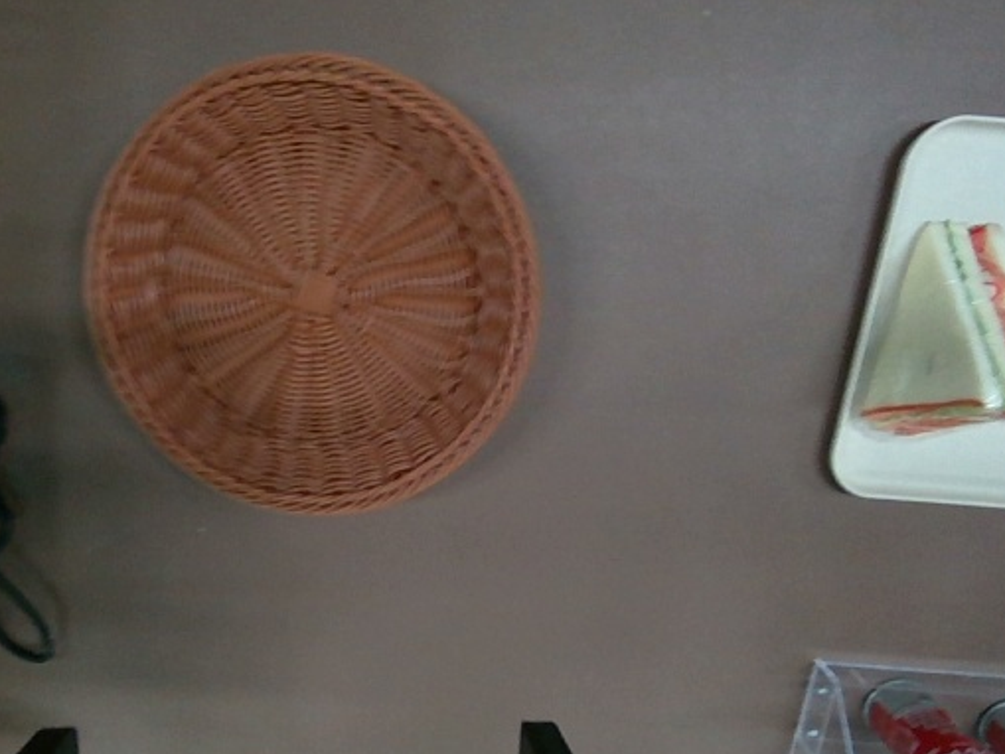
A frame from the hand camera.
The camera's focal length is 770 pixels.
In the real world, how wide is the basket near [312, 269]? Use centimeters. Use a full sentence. From the image, the width of the basket near [312, 269] is estimated at 29.3 cm.
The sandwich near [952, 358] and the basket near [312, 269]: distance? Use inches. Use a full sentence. The estimated distance from the basket near [312, 269] to the sandwich near [952, 358] is 16.3 in.
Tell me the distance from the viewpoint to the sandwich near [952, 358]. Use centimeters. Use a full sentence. The camera is separated from the sandwich near [952, 358] by 47.5 cm.
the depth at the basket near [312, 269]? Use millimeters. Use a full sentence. The distance from the camera to the basket near [312, 269] is 530 mm.
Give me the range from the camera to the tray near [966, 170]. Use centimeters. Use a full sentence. Seen from the camera, the tray near [966, 170] lies at a depth of 50.9 cm.
